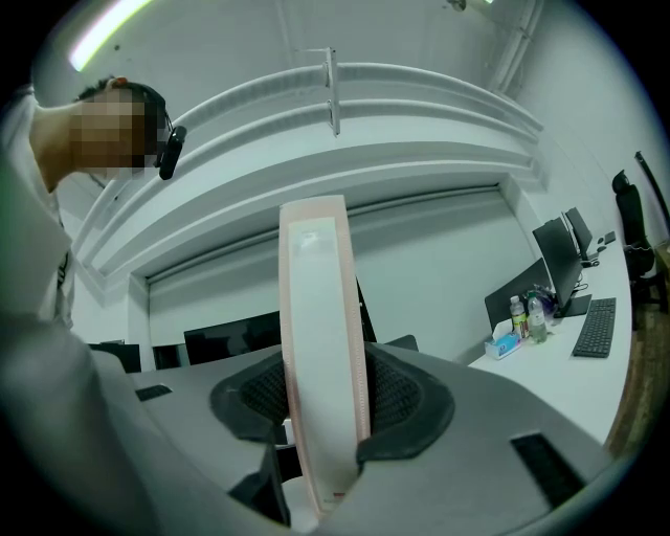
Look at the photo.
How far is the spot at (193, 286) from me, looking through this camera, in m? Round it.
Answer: The camera is 0.94 m from the spot at (193, 286).
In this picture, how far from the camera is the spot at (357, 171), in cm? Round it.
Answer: About 90 cm from the camera.
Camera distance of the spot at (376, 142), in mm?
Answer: Close to 811 mm.
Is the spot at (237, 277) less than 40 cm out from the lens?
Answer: nope
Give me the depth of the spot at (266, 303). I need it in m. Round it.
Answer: Roughly 0.88 m from the viewpoint.
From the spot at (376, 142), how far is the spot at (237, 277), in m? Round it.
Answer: roughly 1.23 m
